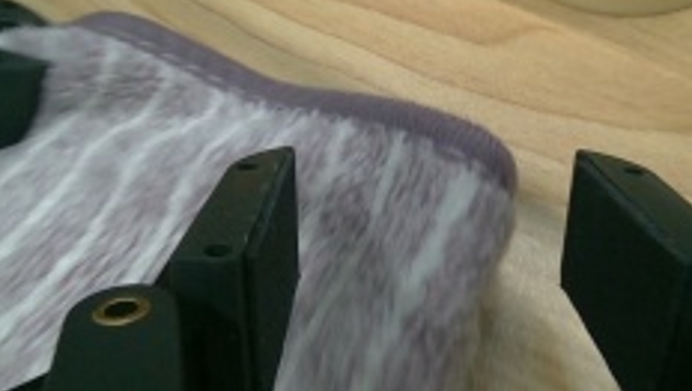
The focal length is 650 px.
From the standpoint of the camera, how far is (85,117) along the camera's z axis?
15.4 cm

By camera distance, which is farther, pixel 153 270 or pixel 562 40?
pixel 562 40

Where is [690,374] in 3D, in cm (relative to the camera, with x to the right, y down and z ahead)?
(3.9, 2.0, 7.2)

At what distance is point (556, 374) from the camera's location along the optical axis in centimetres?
11.4

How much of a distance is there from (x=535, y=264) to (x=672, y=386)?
0.053m

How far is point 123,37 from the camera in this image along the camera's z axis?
155 mm

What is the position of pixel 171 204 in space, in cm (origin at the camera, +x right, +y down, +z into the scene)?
(-3.4, 0.2, 12.9)

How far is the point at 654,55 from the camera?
146 mm

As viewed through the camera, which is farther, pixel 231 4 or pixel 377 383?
pixel 231 4

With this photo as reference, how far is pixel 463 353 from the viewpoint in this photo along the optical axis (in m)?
0.117

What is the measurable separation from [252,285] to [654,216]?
0.049 meters

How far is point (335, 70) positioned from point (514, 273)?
0.066 m

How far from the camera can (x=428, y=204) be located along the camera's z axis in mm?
125

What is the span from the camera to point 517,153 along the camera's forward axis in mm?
138

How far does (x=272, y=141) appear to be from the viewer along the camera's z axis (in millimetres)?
133

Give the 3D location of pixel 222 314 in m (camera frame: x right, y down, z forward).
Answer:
(-0.013, 0.013, 0.071)

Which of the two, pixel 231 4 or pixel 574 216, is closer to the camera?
pixel 574 216

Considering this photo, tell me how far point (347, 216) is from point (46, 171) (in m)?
0.075

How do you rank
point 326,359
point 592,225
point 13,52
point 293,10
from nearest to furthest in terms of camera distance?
1. point 592,225
2. point 326,359
3. point 13,52
4. point 293,10

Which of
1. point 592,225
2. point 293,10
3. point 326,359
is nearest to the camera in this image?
point 592,225

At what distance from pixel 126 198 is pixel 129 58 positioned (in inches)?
1.39

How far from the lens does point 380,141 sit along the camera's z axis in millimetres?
126

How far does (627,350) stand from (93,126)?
0.406 ft
